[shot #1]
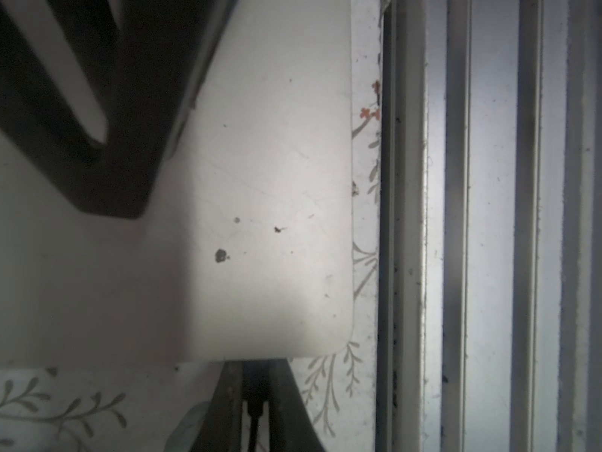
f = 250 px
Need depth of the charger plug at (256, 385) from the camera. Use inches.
2.9 inches
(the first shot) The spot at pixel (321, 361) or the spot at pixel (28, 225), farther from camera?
the spot at pixel (321, 361)
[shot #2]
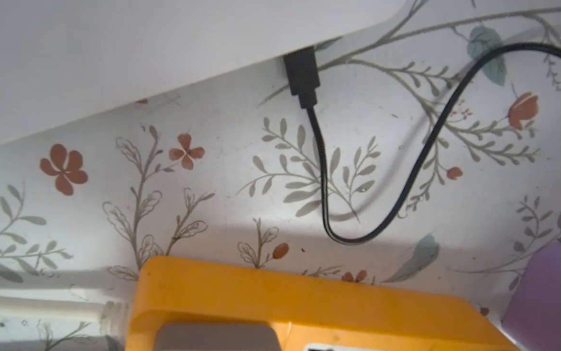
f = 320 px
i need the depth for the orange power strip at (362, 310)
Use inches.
4.8 inches
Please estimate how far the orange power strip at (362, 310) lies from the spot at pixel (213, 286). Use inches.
2.2 inches
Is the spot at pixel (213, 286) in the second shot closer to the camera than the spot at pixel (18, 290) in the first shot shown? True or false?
false
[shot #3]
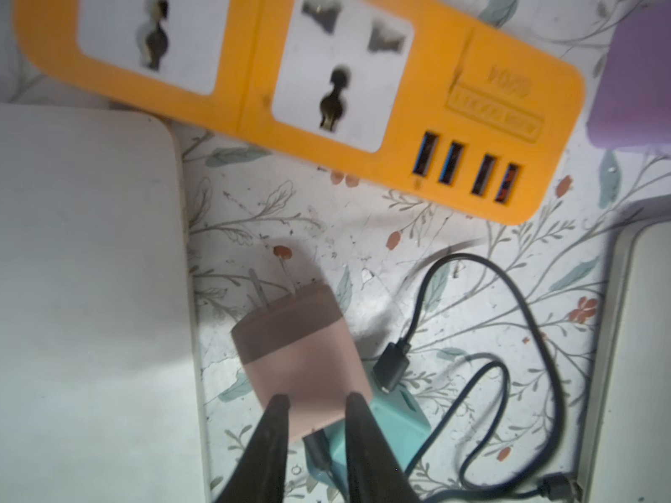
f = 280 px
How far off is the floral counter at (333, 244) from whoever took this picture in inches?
4.7 inches
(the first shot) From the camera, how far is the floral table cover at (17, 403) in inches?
3.2 inches
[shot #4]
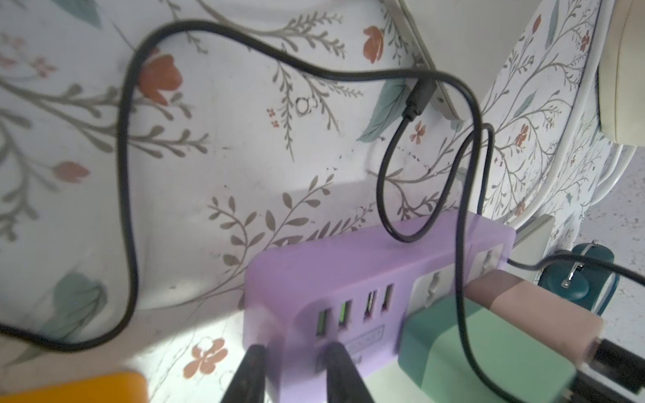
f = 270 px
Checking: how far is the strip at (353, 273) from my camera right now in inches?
3.7 inches
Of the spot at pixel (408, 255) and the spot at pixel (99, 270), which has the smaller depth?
the spot at pixel (99, 270)
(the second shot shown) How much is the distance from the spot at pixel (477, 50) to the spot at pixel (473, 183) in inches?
1.8 inches
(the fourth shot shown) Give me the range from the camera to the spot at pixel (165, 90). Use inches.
2.7 inches
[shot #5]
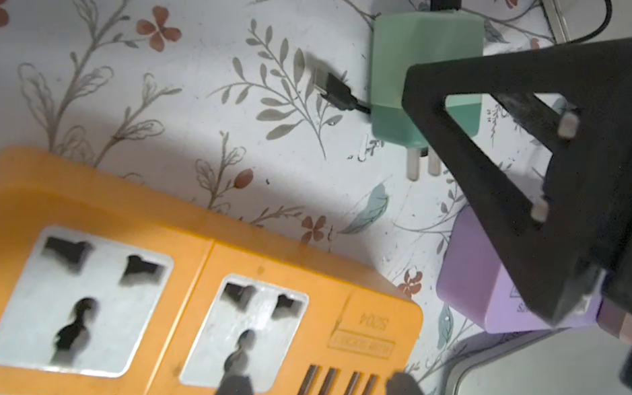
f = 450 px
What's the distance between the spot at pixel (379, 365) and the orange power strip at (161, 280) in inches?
3.7 inches
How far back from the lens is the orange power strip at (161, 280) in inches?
4.9 inches
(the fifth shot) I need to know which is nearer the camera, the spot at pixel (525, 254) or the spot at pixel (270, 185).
the spot at pixel (525, 254)
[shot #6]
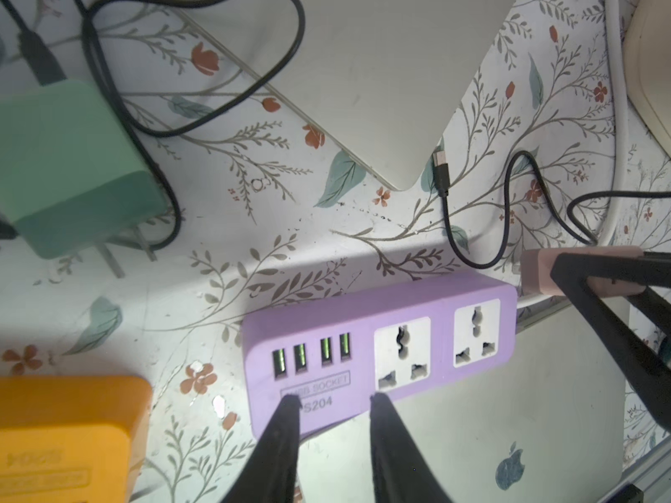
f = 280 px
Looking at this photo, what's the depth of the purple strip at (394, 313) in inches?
5.4 inches
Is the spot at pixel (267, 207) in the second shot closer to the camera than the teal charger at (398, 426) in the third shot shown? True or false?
false
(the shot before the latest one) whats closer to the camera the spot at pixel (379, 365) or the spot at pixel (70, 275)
the spot at pixel (70, 275)
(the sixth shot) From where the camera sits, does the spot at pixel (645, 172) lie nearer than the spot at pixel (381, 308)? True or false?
false
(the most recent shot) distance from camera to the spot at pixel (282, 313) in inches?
5.5 inches
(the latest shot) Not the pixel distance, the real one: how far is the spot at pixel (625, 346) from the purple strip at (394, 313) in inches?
4.2 inches
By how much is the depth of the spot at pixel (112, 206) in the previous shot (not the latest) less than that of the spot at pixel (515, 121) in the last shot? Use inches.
2.3 inches
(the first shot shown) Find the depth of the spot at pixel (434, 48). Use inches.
4.4 inches
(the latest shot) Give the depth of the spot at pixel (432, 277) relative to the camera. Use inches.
6.8 inches
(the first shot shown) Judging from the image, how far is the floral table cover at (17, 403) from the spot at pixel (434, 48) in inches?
8.3 inches
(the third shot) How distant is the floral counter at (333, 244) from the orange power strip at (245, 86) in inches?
2.5 inches
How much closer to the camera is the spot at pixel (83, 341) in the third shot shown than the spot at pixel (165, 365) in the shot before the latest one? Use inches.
1.2 inches
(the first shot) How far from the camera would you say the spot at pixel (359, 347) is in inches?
4.3 inches
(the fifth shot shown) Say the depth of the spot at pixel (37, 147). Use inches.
4.9 inches
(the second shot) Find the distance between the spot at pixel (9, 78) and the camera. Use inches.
3.3 inches
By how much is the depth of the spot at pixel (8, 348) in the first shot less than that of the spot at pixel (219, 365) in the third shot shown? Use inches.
2.2 inches
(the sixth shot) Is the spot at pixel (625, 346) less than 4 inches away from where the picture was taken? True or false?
false
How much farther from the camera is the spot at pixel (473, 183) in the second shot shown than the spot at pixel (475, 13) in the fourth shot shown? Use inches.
0.9 inches
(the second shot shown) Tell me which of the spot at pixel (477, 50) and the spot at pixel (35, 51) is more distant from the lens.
the spot at pixel (477, 50)
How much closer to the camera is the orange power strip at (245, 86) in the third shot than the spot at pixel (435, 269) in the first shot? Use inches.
1.5 inches
